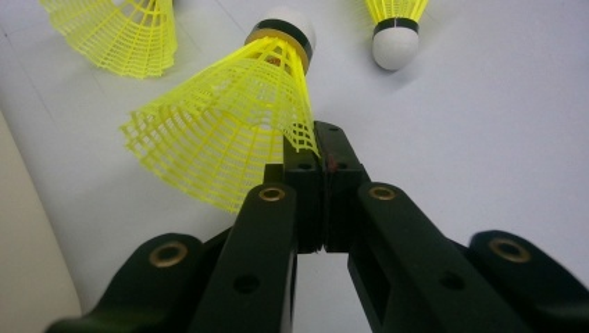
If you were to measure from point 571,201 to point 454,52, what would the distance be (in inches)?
4.50

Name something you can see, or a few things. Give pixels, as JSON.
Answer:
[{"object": "yellow shuttlecock", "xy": [229, 125]}]

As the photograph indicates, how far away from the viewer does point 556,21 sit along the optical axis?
0.223m

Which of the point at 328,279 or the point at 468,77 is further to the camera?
the point at 468,77

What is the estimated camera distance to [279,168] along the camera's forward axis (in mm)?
101

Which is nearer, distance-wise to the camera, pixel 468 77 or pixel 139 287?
pixel 139 287

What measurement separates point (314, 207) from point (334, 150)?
21 millimetres

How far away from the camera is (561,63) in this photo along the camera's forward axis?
208 mm

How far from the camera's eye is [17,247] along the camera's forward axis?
136 millimetres

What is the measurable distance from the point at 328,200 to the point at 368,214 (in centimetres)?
1.8

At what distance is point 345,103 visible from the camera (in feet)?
0.596

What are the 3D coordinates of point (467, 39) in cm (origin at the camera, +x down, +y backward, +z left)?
(-8.9, -20.9, -12.1)

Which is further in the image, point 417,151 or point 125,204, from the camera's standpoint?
point 417,151

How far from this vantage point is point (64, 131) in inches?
6.32

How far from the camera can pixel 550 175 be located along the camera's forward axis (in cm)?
17.4

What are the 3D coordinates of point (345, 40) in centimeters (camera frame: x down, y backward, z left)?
(-8.4, -20.0, -3.3)

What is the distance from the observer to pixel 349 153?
0.317ft

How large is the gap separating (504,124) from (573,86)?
0.065 m
